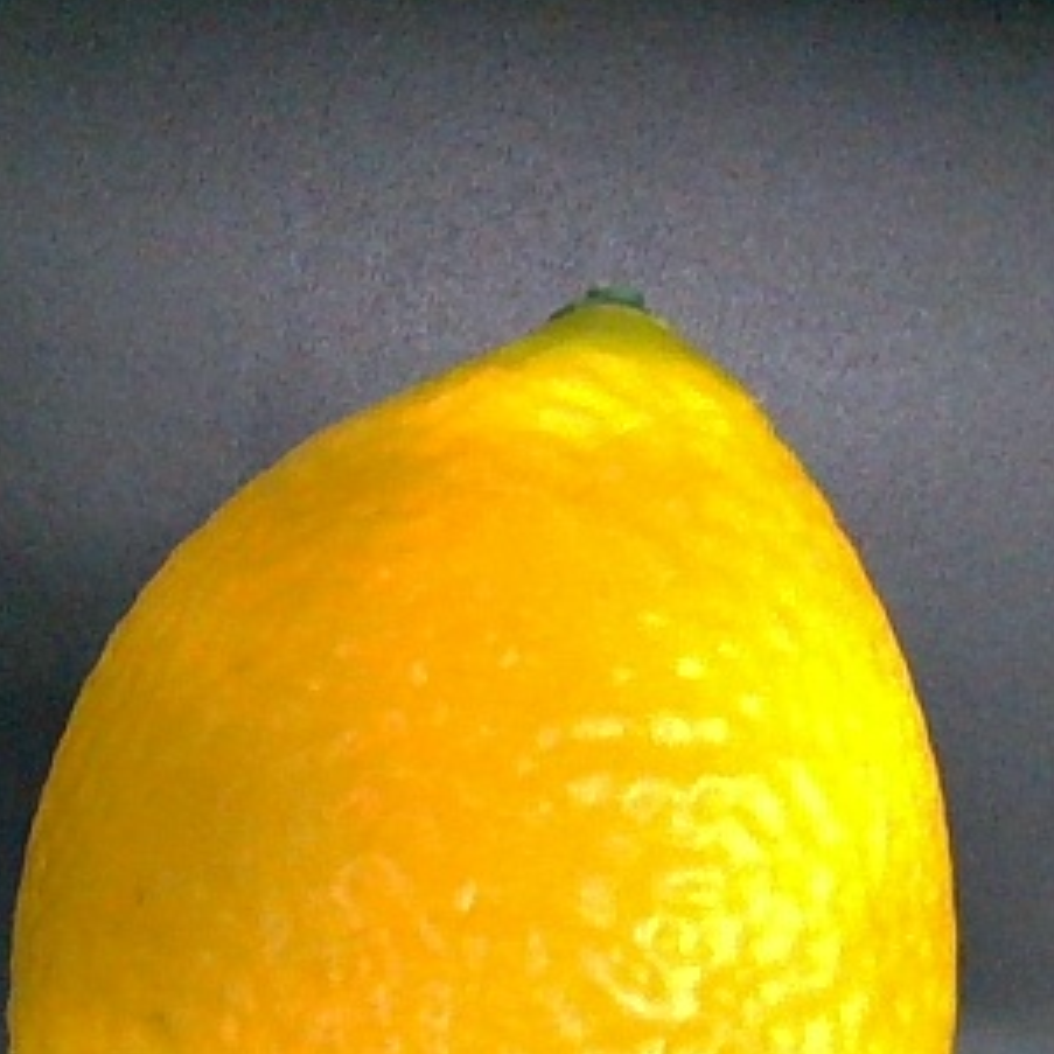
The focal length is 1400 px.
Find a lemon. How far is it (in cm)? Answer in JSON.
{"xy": [495, 926], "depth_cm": 6.8}
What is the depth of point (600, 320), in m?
0.092
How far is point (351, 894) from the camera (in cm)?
6.9
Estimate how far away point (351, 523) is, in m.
0.077
